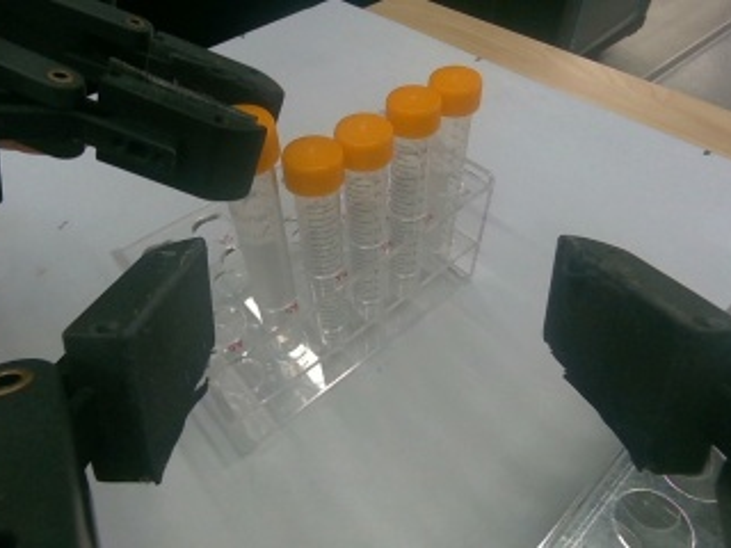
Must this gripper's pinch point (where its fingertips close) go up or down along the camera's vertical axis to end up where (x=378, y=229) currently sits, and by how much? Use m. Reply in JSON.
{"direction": "up", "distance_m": 0.024}

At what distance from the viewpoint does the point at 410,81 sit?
1.400 feet

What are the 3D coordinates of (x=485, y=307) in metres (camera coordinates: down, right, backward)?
(0.018, 0.064, -0.272)

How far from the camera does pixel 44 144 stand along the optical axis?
0.384ft

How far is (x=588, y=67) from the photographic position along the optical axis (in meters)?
0.475

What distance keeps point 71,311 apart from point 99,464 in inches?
9.40

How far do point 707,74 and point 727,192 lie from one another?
183.4 centimetres

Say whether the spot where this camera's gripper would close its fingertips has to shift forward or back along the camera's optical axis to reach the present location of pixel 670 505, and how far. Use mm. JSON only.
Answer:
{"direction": "forward", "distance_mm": 23}

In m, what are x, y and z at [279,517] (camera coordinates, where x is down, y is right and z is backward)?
(0.101, -0.036, -0.204)

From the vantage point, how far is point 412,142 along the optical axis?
0.616ft

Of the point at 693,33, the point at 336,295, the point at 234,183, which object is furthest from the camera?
the point at 693,33

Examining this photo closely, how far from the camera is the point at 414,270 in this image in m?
0.246

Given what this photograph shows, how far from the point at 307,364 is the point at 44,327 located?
5.99 inches

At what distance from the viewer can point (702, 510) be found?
5.31 inches

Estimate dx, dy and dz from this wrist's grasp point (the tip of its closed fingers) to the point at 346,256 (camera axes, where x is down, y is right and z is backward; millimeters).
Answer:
(-13, -12, -89)

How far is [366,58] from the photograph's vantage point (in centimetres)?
45.4

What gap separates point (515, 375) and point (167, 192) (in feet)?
0.831

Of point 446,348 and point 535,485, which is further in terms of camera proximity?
point 446,348

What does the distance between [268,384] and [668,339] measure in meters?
0.198

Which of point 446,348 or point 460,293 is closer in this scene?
point 446,348

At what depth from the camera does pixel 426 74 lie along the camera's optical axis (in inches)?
17.07

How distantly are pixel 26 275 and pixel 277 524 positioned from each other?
0.218 meters

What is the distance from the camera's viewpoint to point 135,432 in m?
0.071

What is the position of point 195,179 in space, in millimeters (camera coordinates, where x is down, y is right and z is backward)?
(-25, -44, -127)

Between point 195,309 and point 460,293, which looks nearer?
point 195,309

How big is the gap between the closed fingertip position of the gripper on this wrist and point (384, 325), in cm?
15.1

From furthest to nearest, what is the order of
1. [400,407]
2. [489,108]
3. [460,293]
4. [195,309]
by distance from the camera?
[489,108]
[460,293]
[400,407]
[195,309]
